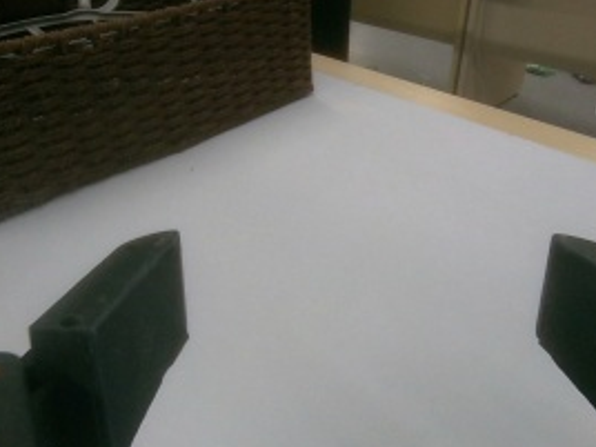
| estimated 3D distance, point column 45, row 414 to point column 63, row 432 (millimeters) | 4 |
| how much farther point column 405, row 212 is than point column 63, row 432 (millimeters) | 291 |
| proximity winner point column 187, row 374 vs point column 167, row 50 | point column 187, row 374 |
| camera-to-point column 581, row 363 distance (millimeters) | 86 |
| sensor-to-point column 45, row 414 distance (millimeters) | 67 |
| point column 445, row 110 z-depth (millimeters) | 547 |
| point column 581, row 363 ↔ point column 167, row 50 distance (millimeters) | 398 |
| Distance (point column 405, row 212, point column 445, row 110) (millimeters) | 240 |
